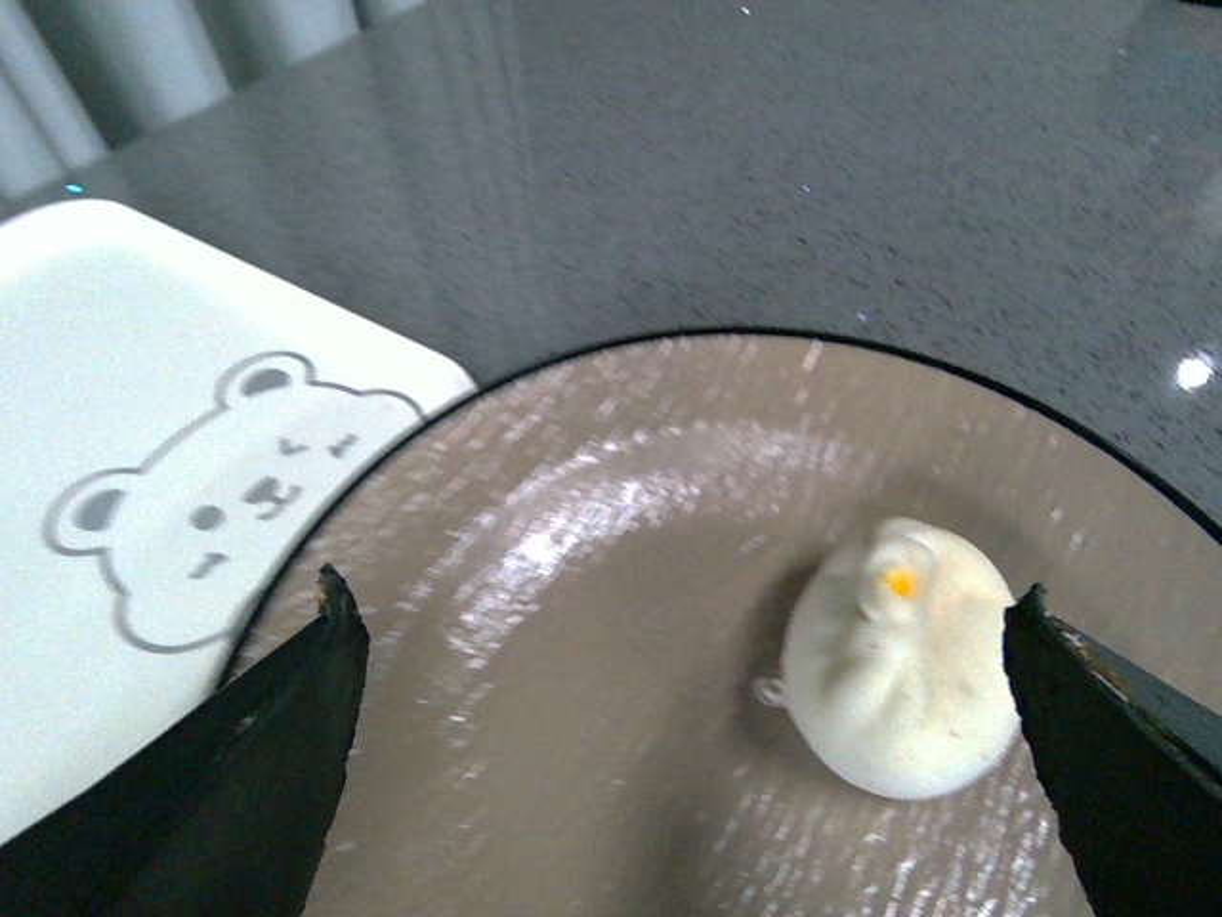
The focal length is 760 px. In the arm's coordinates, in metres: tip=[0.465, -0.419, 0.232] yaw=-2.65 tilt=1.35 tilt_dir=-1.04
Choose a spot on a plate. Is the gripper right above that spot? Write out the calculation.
Plate: pixel (579, 558)
Where the gripper would land: (694, 854)
Offset right in the picture ≈ -0.025 m
Offset up in the picture ≈ 0.066 m
Picture right, in the arm's axes = (cos(yaw), sin(yaw)) = (cos(-2.65), sin(-2.65)) = (-0.882, -0.472)
Picture up, in the arm's axes = (-sin(yaw), cos(yaw)) = (0.472, -0.882)
Move = offset right × picture right + offset up × picture up = -0.025 × (-0.882, -0.472) + 0.066 × (0.472, -0.882) = (0.053, -0.046) m
Target = tip + move = (0.465, -0.419) + (0.053, -0.046) = (0.518, -0.465) m
Length of the move = √(0.053² + (-0.046)²) = 0.070 m
Lined up (within 0.02 m)? 0.070 ≥ 0.02, so no
